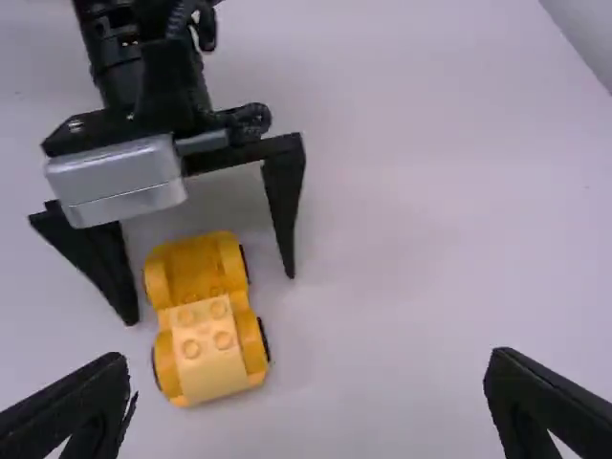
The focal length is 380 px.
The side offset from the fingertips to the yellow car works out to 4.9 cm left.
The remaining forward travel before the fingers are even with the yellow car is 7.5 cm.
